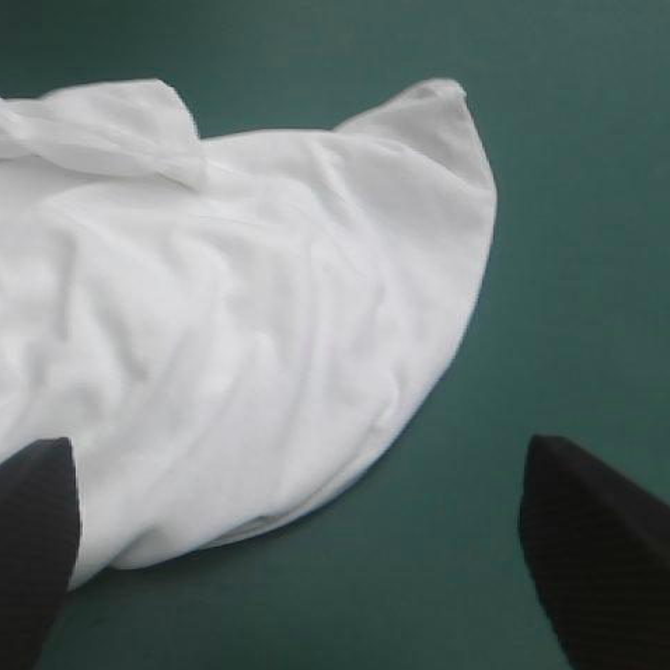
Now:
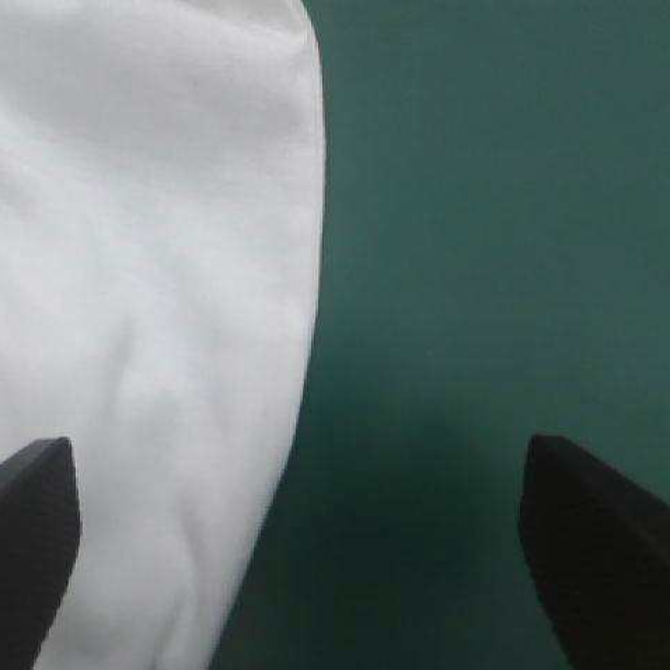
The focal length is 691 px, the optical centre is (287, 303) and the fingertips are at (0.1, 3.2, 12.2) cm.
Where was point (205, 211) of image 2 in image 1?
[426, 252]
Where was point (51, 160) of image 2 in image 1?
[360, 216]
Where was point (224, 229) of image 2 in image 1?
[435, 261]
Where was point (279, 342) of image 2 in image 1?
[453, 312]
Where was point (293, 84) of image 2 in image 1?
[482, 209]
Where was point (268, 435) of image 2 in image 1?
[441, 348]
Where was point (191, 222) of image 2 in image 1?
[419, 255]
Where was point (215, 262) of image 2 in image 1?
[427, 273]
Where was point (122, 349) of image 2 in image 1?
[381, 293]
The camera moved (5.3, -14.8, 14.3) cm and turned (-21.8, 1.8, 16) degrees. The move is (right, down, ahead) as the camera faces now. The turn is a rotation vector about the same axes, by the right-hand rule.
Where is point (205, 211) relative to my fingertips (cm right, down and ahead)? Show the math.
In image 1: (426, 252)
Lens distortion: small
Corrected for the turn = (426, 252) rotated by (21.8, -1.8, -16) degrees = (358, -69)
Disparity in y = -69 - 211 = -280 px
Pixels from centre = -69 - 303 = -372 px
Depth = (focal length * move down - pixels from centre * move ahead) / disparity = (691 * (-14.8) - (-372) * 14.3) / (-280) = (-10226.8 - (-5319.6)) / (-280) = -4907.2 / (-280) = 17.5 cm
Right of the camera = (x - centre x) * depth / focal length = (205 - 287) * 17.5 / 691 = -2.1 cm
Down from the camera = (y - centre y) * depth / focal length = (211 - 303) * 17.5 / 691 = -2.3 cm
From the fingertips = (right, down, depth) - fingertips = (-2.1, -2.3, 17.5) - (0.1, 3.2, 12.2) = (-2.2, -5.5, 5.3) cm
Would closing now pinch that exact spot? no
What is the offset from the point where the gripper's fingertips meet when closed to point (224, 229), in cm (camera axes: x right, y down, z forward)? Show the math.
In image 1: (435, 261)
Lens distortion: small
Corrected for the turn = (435, 261) rotated by (21.8, -1.8, -16) degrees = (369, -61)
Disparity in y = -61 - 229 = -290 px
Pixels from centre = -61 - 303 = -364 px
Depth = (focal length * move down - pixels from centre * move ahead) / disparity = (691 * (-14.8) - (-364) * 14.3) / (-290) = (-10226.8 - (-5205.2)) / (-290) = -5021.6 / (-290) = 17.3 cm
Right of the camera = (x - centre x) * depth / focal length = (224 - 287) * 17.3 / 691 = -1.6 cm
Down from the camera = (y - centre y) * depth / focal length = (229 - 303) * 17.3 / 691 = -1.9 cm
From the fingertips = (right, down, depth) - fingertips = (-1.6, -1.9, 17.3) - (0.1, 3.2, 12.2) = (-1.7, -5.1, 5.1) cm
Would closing now pinch that exact spot? no
